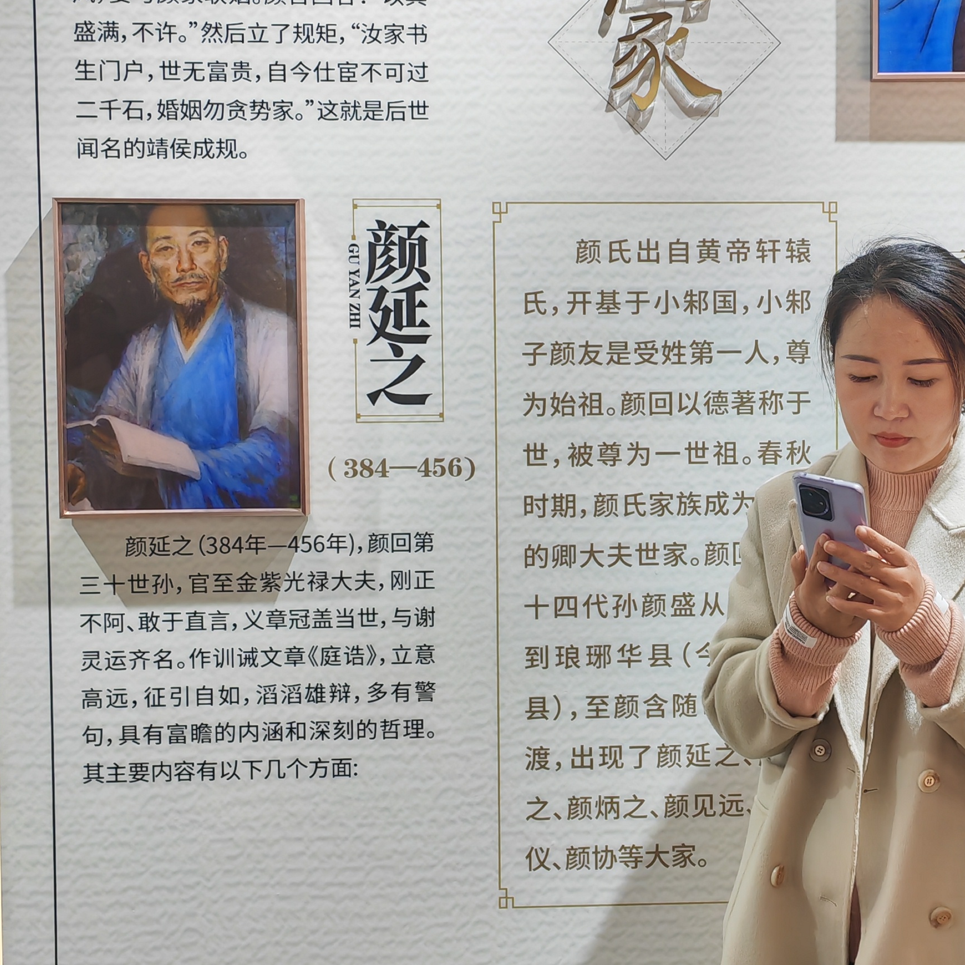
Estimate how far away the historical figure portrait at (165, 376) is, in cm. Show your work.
Edges: (178, 198), (178, 510)
Real span ≈ 39.2 cm
Span in the image = 510 − 198 = 312 px
Focal length ≈ 1770 px
Distance from the camera = focal length × real span / span in the image = 1770 × 39.2 / 312 = 222.4 cm
